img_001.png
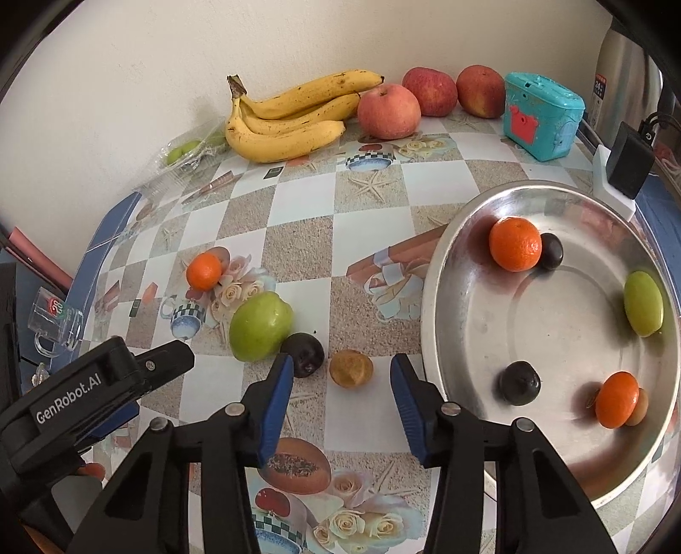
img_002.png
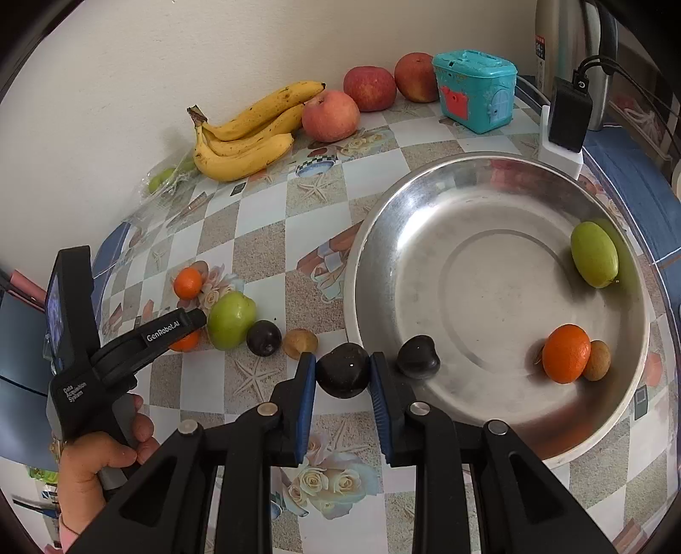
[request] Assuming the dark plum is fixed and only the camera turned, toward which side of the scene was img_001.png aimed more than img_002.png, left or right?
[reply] left
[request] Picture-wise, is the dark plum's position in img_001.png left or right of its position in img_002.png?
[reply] right
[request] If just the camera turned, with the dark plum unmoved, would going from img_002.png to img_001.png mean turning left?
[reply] yes
